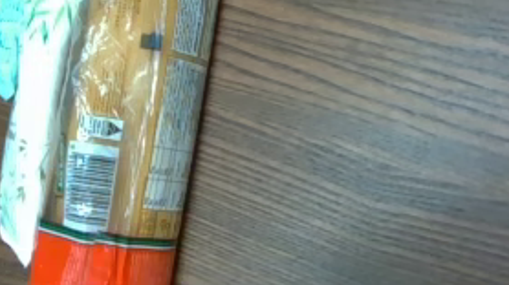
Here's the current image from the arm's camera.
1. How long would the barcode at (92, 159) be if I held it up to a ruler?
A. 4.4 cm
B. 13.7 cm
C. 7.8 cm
A.
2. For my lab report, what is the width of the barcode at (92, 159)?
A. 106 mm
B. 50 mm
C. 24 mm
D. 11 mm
C.
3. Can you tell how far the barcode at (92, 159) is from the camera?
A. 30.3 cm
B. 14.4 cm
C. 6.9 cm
A.
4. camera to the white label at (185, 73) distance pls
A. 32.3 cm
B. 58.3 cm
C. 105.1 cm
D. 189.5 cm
A.
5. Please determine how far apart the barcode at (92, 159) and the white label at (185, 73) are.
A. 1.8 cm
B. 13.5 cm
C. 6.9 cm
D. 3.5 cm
C.
